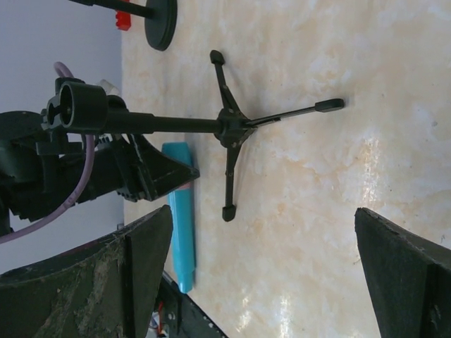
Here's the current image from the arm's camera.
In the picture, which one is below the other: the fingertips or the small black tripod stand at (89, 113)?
the fingertips

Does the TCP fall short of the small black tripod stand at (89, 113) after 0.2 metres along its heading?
no

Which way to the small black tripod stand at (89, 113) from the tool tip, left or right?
left

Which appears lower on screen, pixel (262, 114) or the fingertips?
the fingertips

